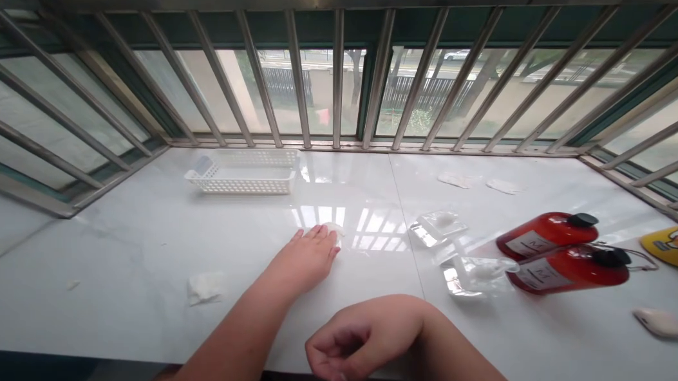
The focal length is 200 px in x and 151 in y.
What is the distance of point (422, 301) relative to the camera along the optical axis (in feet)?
0.81

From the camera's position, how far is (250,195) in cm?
50.9

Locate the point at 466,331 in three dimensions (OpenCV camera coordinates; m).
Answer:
(0.195, 0.287, 0.296)

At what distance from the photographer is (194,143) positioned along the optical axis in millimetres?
691

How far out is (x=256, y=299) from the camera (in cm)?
23.6

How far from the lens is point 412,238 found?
0.42 metres

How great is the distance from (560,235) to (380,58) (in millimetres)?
567

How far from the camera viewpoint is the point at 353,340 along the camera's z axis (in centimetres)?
20.9

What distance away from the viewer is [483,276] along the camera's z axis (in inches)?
12.03

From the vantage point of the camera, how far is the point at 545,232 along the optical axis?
0.33m

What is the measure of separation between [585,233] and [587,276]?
85 millimetres

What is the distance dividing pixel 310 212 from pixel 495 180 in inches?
31.21

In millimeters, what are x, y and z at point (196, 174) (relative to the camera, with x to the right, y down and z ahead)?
(-363, -54, 495)

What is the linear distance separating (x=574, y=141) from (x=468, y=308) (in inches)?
31.92

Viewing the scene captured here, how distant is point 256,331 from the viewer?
0.22m

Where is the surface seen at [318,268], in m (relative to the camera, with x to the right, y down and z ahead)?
(-0.032, 0.154, 0.288)
